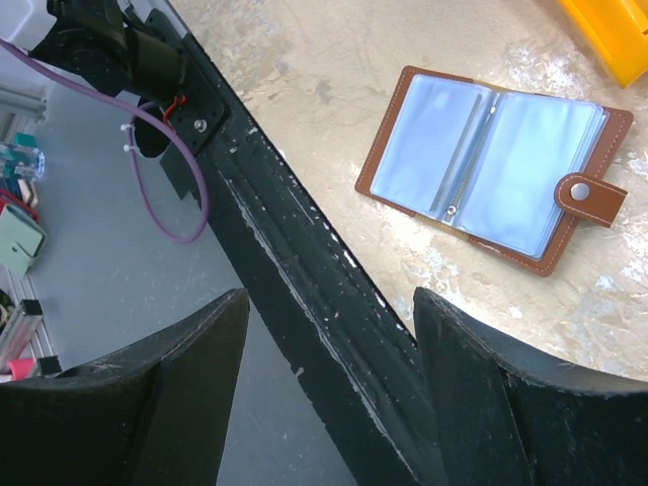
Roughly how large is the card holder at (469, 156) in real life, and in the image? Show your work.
Real span: about 16.9 cm
Edge pixels: (387, 112), (618, 207)
Apparent span = sqrt((618 - 387)^2 + (207 - 112)^2) = 250 px
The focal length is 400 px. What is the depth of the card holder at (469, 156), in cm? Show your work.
Distance = focal length * real span / apparent span = 400 * 16.9 / 250 = 27.0 cm
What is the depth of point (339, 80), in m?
0.339
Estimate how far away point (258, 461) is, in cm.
37.6
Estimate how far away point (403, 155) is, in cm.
29.5
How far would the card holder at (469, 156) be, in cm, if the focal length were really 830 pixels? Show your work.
Distance = focal length * real span / apparent span = 830 * 16.9 / 250 = 56.1 cm
